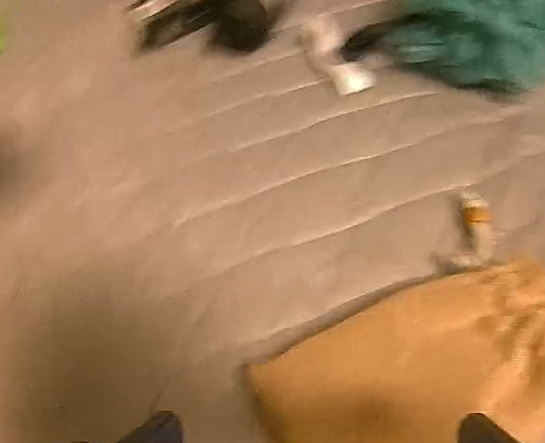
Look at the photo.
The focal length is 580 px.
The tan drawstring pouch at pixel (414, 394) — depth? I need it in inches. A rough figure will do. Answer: It's about 9 inches away.
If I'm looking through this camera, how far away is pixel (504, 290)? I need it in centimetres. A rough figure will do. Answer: Its depth is about 23 centimetres.
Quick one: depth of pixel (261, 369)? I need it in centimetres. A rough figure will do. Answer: It's about 24 centimetres away.
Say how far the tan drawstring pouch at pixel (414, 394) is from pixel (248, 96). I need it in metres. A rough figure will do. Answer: The distance is about 0.25 metres.
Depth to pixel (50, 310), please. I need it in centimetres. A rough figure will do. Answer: 29 centimetres, roughly.
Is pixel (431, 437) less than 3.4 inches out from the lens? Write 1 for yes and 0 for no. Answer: 0
